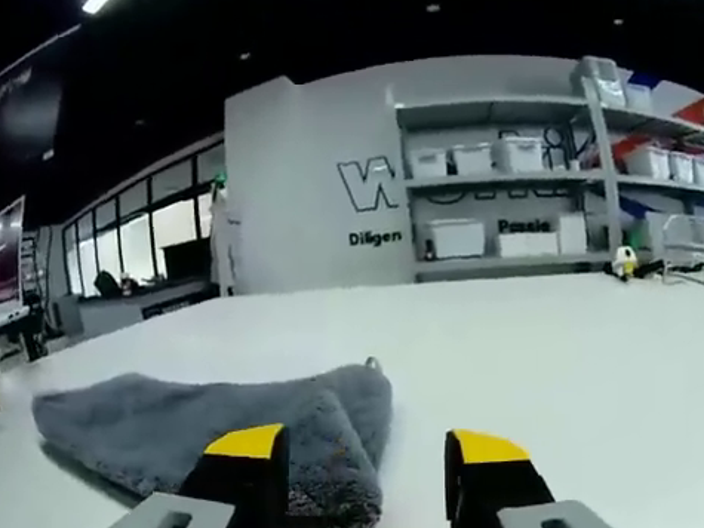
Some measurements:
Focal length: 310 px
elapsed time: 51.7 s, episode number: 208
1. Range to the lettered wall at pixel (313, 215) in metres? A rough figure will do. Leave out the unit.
2.9
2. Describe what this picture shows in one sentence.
A gripper with two fingers is over a white table with a crumpled grey cloth on it, in a room with storage shelves and a wall with lettering in the background.
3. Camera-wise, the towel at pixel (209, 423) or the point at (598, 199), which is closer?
towel at pixel (209, 423)
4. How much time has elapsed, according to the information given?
The elapsed time is 51.7 s.
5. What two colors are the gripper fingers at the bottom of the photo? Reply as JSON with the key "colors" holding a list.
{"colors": ["yellow", "black"]}
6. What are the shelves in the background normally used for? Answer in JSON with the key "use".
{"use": "storing and organizing things"}
